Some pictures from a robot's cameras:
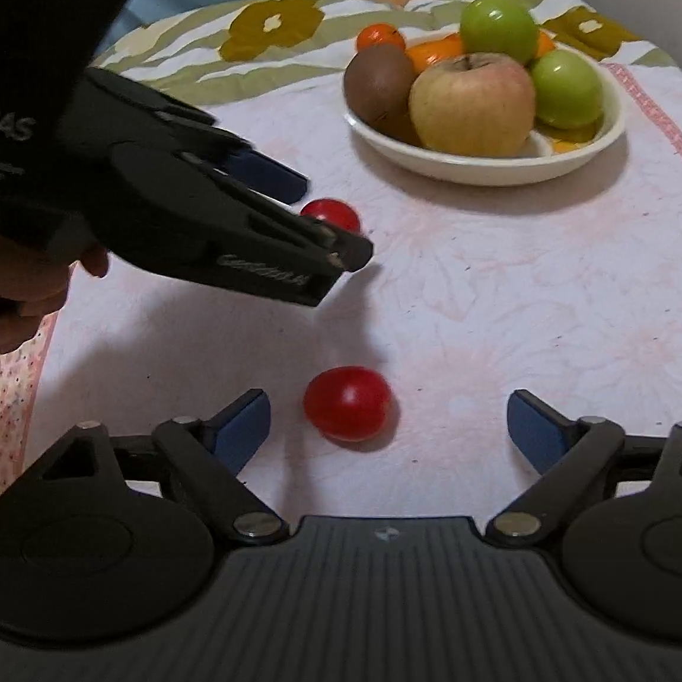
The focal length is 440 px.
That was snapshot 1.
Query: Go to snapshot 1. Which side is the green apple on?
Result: Right.
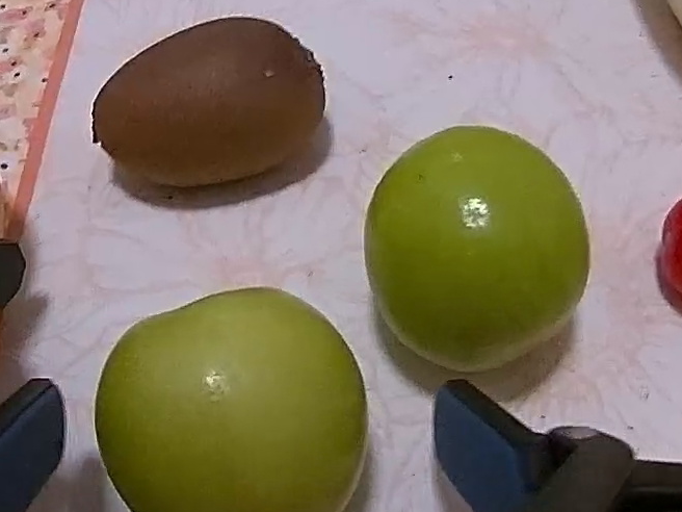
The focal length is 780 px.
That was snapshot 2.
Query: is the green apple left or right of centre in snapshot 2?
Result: Left.
